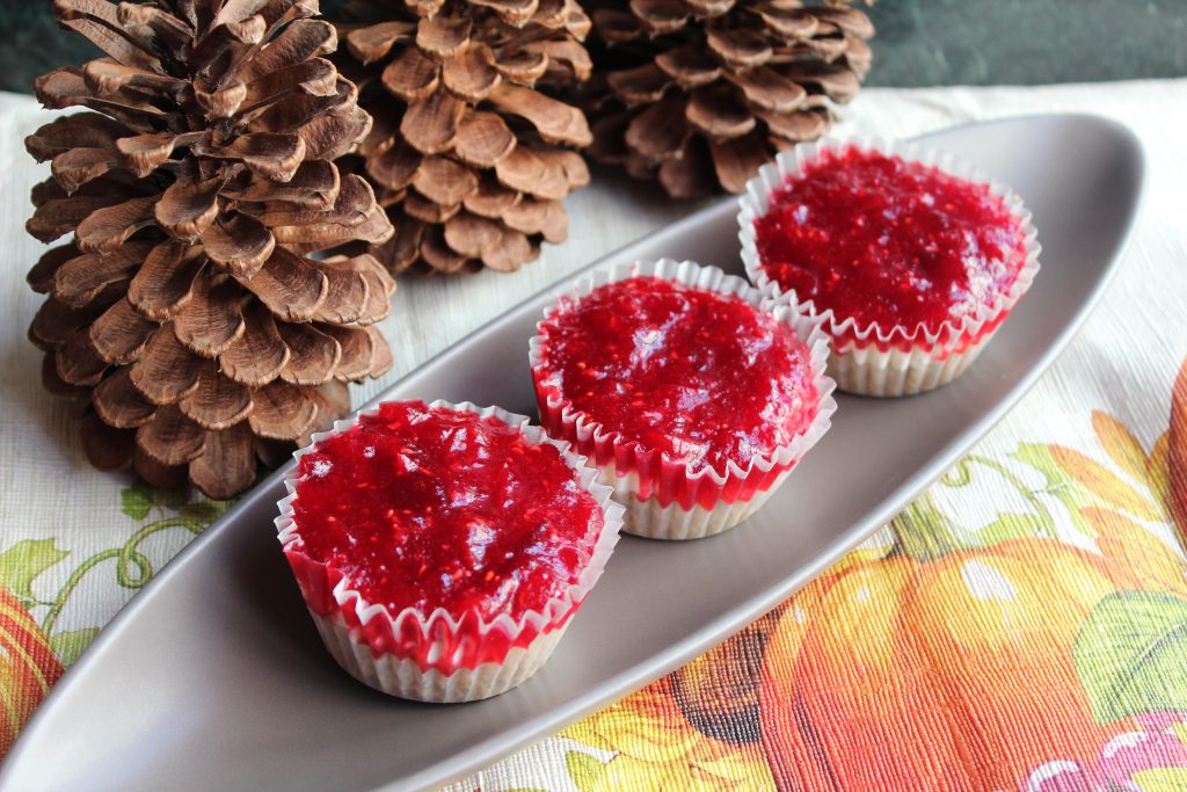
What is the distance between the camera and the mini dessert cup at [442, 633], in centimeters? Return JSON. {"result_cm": 36.4}
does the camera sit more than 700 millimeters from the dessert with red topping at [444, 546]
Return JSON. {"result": false}
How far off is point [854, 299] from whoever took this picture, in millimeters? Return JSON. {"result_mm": 452}
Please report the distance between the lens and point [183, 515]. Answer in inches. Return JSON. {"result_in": 16.9}
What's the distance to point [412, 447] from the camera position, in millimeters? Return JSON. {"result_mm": 390}
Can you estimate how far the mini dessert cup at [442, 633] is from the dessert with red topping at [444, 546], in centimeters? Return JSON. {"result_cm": 1.8}
